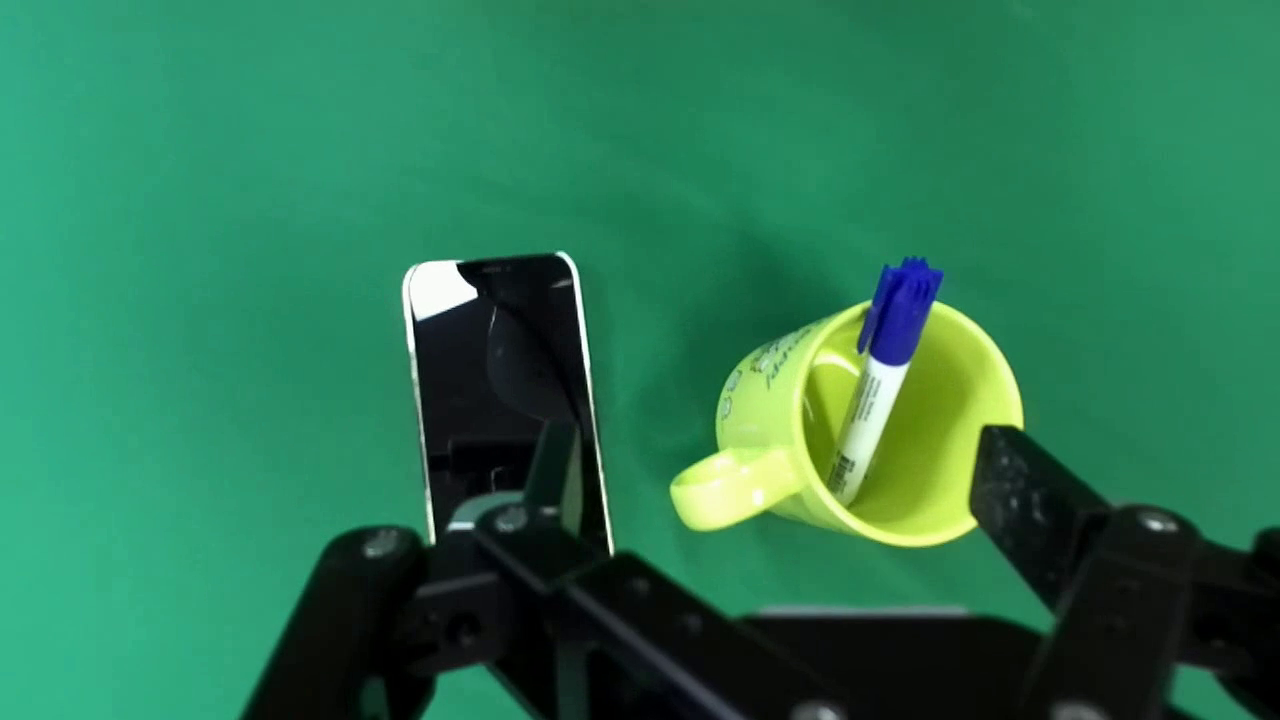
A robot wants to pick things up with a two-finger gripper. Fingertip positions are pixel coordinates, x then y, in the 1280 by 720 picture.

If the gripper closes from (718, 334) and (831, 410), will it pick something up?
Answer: Yes

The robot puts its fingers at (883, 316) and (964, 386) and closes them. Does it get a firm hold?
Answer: No

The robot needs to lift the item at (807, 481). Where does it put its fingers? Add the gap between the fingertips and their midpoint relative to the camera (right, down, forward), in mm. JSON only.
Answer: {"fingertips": [[839, 265], [1007, 437]], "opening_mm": 88, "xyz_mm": [101, -4, 264]}

